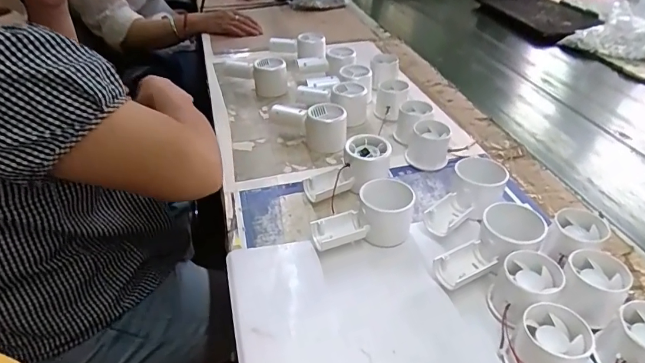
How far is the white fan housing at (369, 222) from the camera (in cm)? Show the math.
Opposite edges: (310, 222), (412, 215)
True span ≈ 11.3 cm
Span in pixels = √((412 − 310)² + (222 − 215)²) = 102 px
Focal length ≈ 430 px
Depth = focal length × true span / span in pixels = 430 × 11.3 / 102 = 47.6 cm
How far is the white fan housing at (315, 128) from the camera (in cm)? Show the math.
Opposite edges: (269, 118), (346, 118)
True span ≈ 11.4 cm
Span in pixels = 346 − 269 = 77 px
Depth = focal length × true span / span in pixels = 430 × 11.4 / 77 = 63.7 cm
